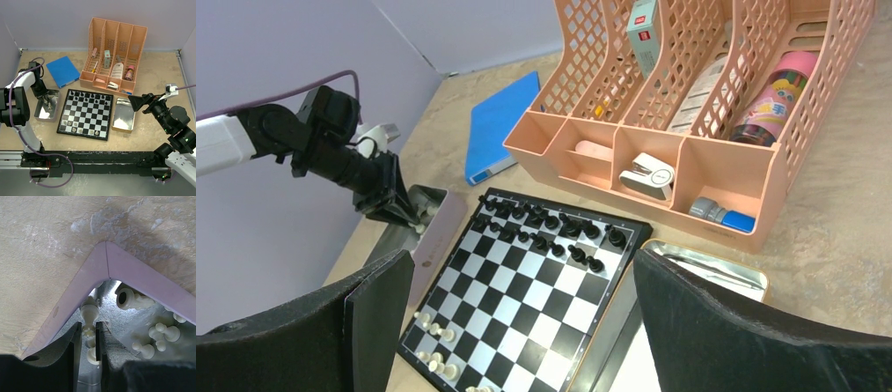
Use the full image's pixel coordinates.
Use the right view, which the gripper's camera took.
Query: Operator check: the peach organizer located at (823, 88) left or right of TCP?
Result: right
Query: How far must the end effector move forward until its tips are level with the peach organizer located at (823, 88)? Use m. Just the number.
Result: 0.245
